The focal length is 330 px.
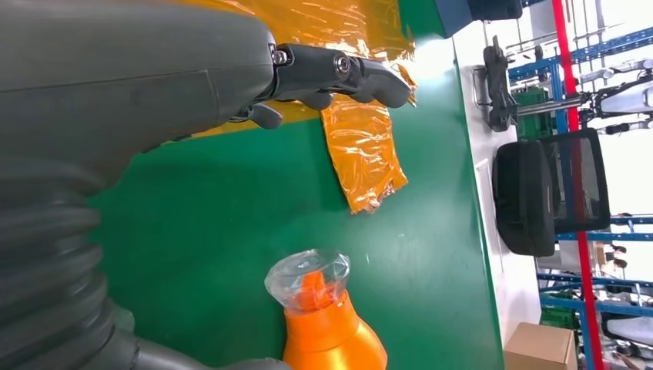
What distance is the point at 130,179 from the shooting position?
176 millimetres

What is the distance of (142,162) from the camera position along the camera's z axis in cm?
18.1
